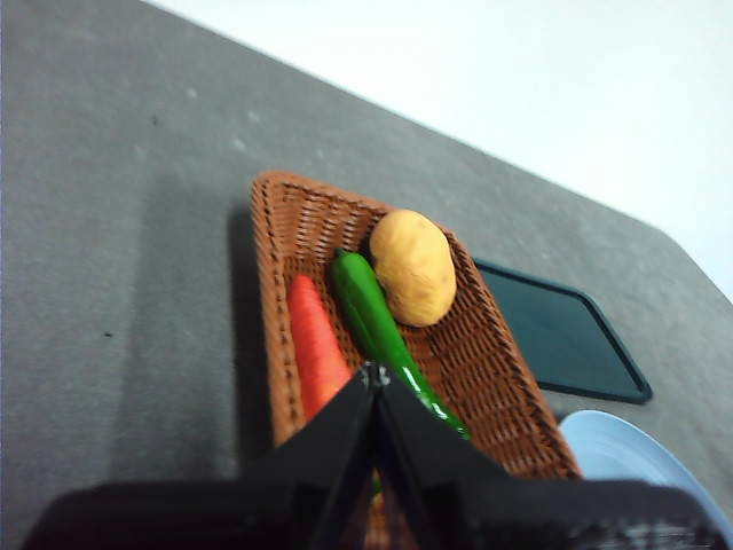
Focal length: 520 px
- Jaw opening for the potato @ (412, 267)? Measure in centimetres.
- about 6.0 centimetres
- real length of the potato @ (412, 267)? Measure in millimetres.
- about 92 millimetres
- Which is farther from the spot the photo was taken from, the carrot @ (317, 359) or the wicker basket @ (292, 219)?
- the wicker basket
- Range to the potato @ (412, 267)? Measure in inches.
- about 14.9 inches
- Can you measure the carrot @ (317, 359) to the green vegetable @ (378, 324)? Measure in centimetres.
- about 7.0 centimetres
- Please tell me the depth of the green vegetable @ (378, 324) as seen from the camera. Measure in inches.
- about 14.0 inches
